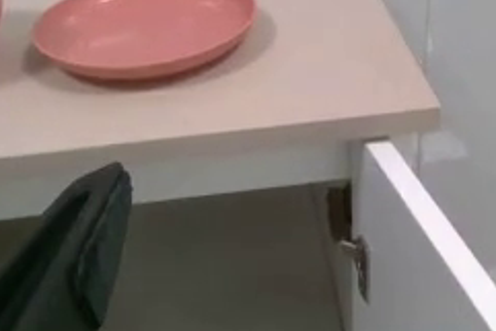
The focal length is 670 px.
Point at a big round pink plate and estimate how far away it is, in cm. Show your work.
Location: (145, 27)
Edge pixels: (33, 37), (253, 19)
Size in the image = sqrt((253 - 33)**2 + (37 - 19)**2) = 221 px
True size ~ 16.6 cm
Distance from the camera = focal length * true size / size in the image = 670 * 16.6 / 221 = 50.3 cm
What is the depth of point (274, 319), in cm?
76.1
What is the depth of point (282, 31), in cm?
52.8
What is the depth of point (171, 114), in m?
0.441
